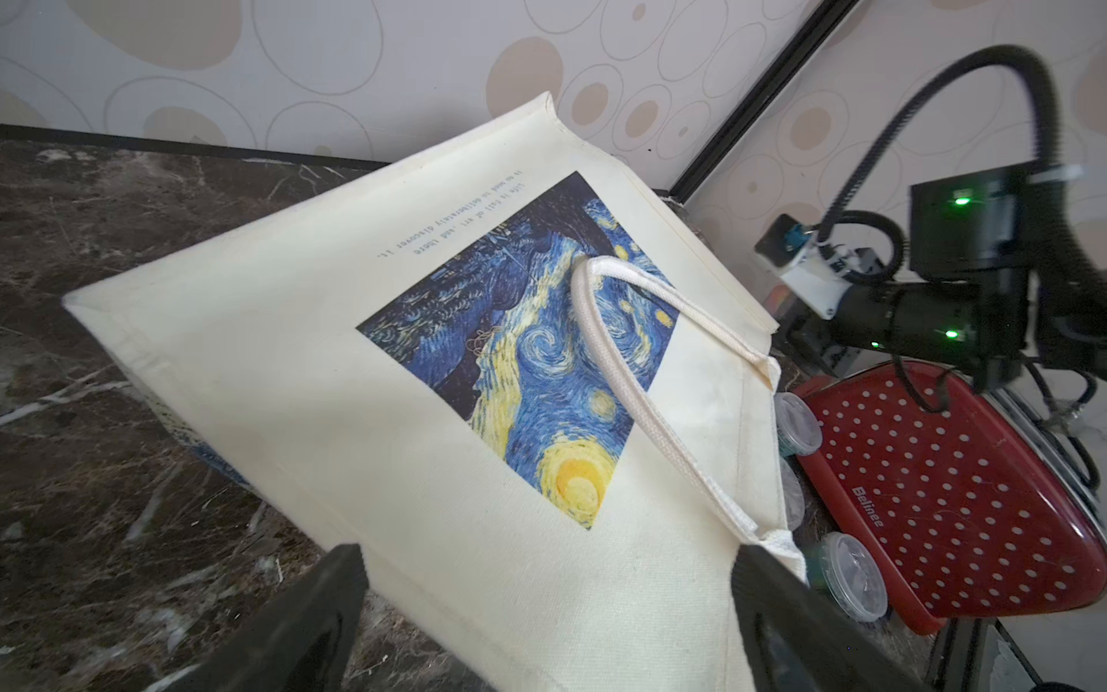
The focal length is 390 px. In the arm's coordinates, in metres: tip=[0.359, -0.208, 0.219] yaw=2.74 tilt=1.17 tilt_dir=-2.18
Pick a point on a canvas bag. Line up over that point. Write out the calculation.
Canvas bag: pixel (563, 604)
Where the gripper would land: (469, 597)
Error right in the picture: about 0.039 m
Error up in the picture: about -0.001 m
Picture right, in the arm's axes = (cos(yaw), sin(yaw)) = (cos(2.74), sin(2.74)) = (-0.920, 0.391)
Picture up, in the arm's axes = (-sin(yaw), cos(yaw)) = (-0.391, -0.920)
Move = error right * picture right + error up * picture up = 0.039 * (-0.920, 0.391) + (-0.001) * (-0.391, -0.920) = (-0.035, 0.016) m
Target = tip + move = (0.359, -0.208) + (-0.035, 0.016) = (0.324, -0.192) m
Distance to move = sqrt((-0.035)^2 + 0.016^2) = 0.038 m
Lined up before moving (within 0.02 m)? 0.038 >= 0.02, so no
